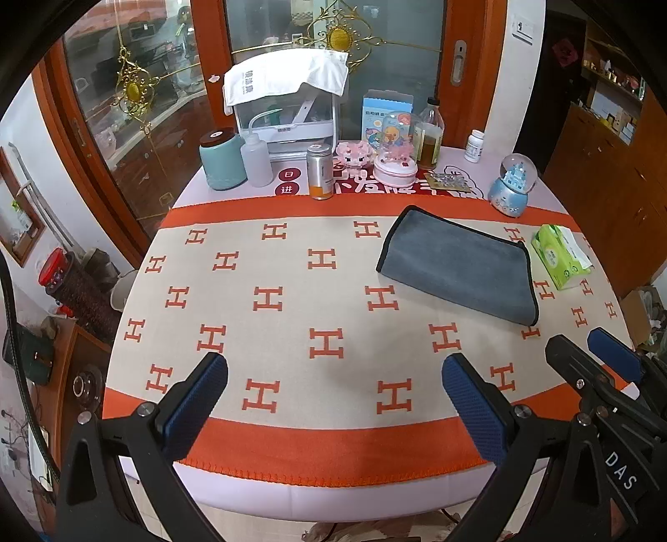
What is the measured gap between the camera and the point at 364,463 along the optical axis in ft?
0.83

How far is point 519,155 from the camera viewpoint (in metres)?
0.41

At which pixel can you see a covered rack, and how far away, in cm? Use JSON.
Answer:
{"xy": [288, 109], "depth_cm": 50.6}

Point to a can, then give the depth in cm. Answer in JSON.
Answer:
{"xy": [320, 177], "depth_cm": 48.1}

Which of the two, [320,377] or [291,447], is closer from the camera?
[291,447]

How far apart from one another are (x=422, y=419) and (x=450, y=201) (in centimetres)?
45.8

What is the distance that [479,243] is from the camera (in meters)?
0.44

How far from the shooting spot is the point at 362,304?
1.247 feet

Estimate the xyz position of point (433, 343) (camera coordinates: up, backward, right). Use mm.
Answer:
(-87, -340, 145)

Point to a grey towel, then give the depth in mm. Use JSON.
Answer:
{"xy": [459, 267], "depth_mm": 403}

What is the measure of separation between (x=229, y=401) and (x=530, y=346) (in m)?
0.47

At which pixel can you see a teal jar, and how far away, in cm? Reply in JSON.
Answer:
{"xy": [221, 161], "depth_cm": 49.9}

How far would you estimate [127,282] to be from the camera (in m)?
1.14

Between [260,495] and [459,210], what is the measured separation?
62.9cm

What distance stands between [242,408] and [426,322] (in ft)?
0.94

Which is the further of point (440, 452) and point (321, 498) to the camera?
point (440, 452)

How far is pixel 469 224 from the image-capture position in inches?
18.83

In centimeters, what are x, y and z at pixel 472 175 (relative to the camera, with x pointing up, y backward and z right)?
(30.0, -59.8, 39.4)

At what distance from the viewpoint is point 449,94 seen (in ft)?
1.86

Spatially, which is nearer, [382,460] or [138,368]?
[382,460]

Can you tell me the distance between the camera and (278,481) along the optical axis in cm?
23.9
